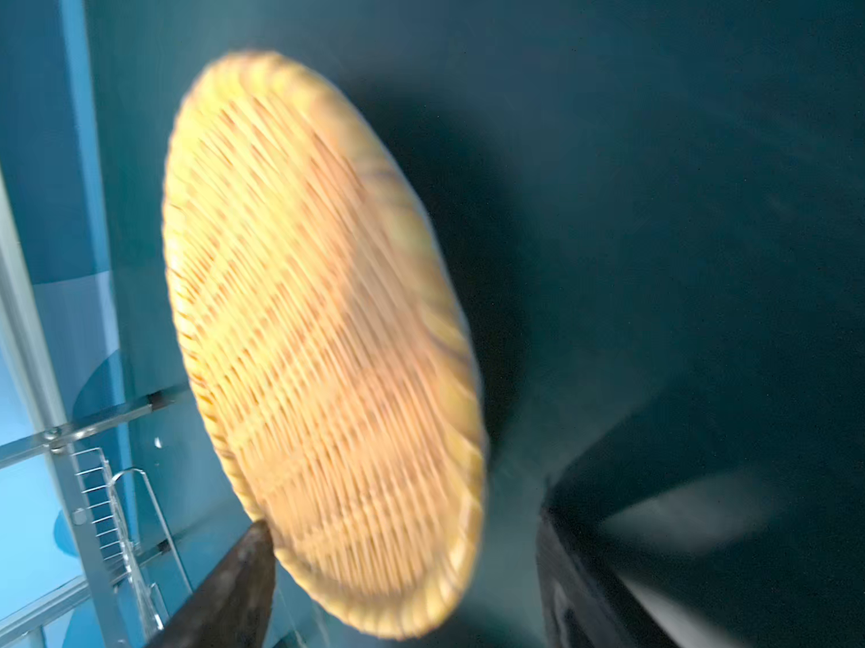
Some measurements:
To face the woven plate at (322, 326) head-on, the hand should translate 21 mm to the left and 31 mm up.
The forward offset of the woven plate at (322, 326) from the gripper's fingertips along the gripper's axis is 44 mm.
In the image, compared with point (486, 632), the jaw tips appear higher.
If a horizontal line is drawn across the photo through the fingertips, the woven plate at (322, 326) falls above it.
